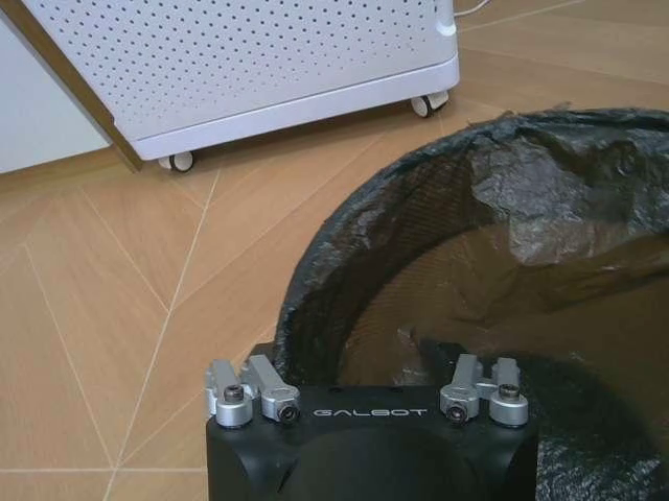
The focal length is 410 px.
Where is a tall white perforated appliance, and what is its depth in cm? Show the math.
Location: (189, 73)
Endpoints: (86, 79), (457, 79)
Apparent size = 457 - 86 = 371 px
Physical size: about 55.6 cm
Distance from the camera = focal length * physical size / apparent size = 410 * 55.6 / 371 = 61.4 cm
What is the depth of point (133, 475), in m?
0.44
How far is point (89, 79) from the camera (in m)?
0.62
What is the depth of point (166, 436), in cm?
45.3
